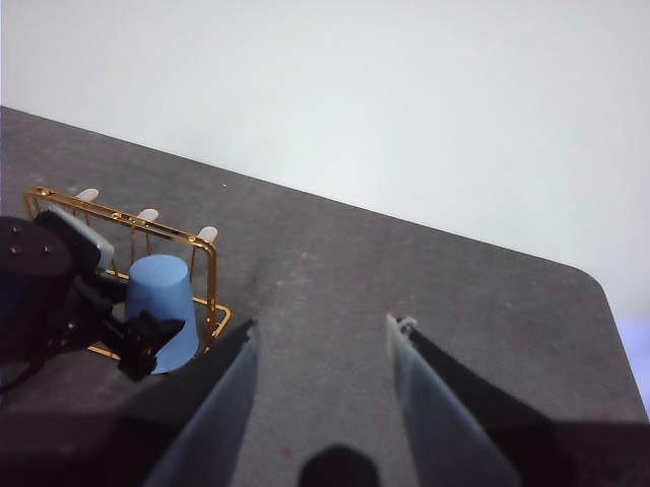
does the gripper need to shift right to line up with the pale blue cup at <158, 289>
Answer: no
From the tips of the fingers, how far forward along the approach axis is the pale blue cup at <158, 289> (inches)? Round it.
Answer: 12 inches
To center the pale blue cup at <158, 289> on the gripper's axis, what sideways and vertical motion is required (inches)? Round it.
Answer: left: 7 inches; down: 5 inches
